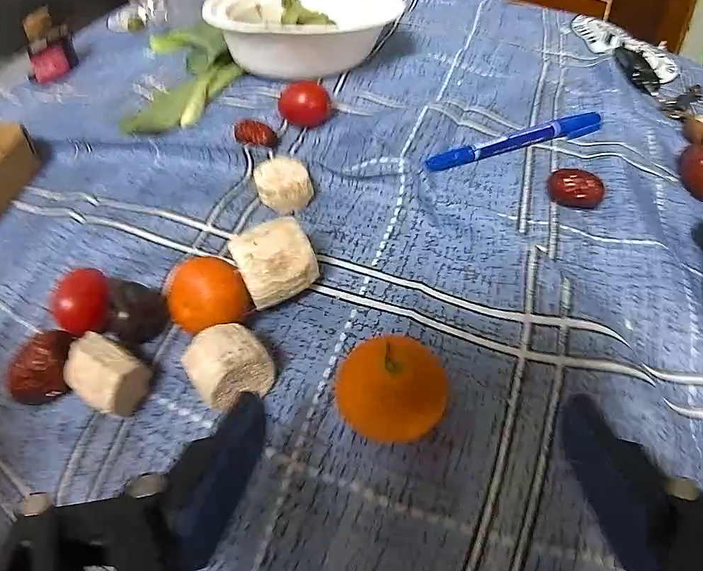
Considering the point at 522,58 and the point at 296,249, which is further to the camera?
the point at 522,58

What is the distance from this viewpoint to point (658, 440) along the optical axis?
119 millimetres

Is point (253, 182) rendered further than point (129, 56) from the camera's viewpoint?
No

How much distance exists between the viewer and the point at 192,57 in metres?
0.332

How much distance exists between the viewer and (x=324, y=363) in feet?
0.535

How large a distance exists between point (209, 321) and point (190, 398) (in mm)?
32

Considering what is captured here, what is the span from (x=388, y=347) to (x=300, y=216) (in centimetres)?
9.9

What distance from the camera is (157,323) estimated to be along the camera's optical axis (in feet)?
0.565

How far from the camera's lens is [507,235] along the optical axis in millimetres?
183

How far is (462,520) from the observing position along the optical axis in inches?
4.88

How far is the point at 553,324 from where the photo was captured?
0.157m

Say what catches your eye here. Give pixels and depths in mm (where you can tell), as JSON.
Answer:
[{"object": "orange", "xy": [390, 386], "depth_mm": 129}, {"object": "tomato", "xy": [304, 103], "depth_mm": 239}, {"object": "white bowl", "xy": [302, 25]}, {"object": "blue pen", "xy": [510, 139], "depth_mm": 232}]

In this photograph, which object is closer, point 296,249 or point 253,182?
point 296,249

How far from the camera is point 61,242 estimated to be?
215 millimetres

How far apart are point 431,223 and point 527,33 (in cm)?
27.7

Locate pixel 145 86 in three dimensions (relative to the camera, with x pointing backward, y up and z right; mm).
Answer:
(-315, 167, -183)

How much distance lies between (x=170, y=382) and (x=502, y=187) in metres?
0.185

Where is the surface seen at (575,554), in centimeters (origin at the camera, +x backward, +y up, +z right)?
(-10.9, -9.1, 7.0)
